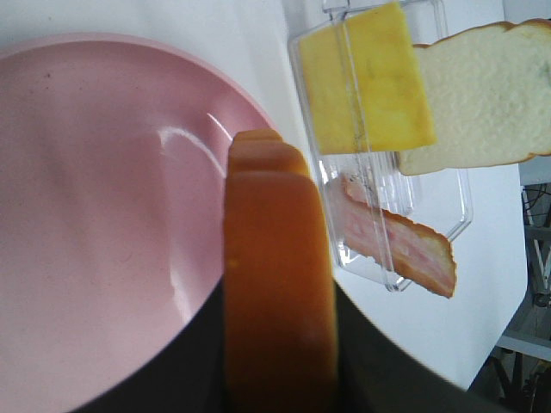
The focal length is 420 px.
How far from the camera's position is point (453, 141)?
337mm

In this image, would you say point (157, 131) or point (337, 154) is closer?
point (157, 131)

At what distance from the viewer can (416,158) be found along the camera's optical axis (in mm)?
361

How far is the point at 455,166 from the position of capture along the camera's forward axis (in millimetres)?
344

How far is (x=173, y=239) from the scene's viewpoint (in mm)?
224

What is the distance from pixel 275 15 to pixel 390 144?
114mm

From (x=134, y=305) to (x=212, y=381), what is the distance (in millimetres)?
157

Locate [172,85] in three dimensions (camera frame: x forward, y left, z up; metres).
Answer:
(0.208, 0.049, 0.050)

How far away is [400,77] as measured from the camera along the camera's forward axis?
0.775 ft

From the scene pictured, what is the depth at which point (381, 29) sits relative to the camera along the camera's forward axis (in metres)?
0.233

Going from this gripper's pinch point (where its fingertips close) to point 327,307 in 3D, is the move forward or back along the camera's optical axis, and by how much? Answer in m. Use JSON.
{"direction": "back", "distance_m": 0.048}

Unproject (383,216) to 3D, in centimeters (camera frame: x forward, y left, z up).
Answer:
(27.6, -7.1, -1.9)

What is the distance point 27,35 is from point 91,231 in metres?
0.088

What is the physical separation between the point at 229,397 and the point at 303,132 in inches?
9.60

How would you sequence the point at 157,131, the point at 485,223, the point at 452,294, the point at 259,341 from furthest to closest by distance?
the point at 485,223 > the point at 452,294 > the point at 157,131 > the point at 259,341

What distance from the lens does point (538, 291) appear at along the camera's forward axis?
2.967 m

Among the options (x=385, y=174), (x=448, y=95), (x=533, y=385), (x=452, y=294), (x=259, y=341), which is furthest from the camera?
(x=533, y=385)

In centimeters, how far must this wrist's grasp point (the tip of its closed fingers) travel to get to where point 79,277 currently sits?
11.3

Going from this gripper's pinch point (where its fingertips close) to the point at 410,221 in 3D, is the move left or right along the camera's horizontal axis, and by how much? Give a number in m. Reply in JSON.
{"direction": "right", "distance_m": 0.084}

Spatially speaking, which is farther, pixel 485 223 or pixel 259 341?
pixel 485 223

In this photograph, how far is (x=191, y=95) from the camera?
21.5 centimetres

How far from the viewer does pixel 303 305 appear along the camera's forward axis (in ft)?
0.234

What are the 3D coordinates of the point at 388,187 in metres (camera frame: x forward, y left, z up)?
(0.376, -0.101, 0.001)

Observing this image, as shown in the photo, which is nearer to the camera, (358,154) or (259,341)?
(259,341)

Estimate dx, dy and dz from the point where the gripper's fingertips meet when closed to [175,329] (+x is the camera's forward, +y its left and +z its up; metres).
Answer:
(0.105, 0.052, -0.044)

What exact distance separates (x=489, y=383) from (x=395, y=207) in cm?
231.1

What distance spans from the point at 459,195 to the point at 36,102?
1.079 ft
